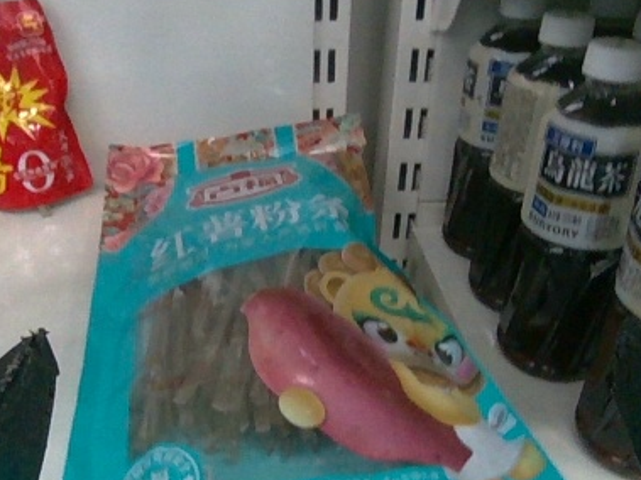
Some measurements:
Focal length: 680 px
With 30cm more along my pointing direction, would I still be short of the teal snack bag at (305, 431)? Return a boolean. False
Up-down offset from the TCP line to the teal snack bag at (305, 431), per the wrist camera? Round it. Down 15cm.
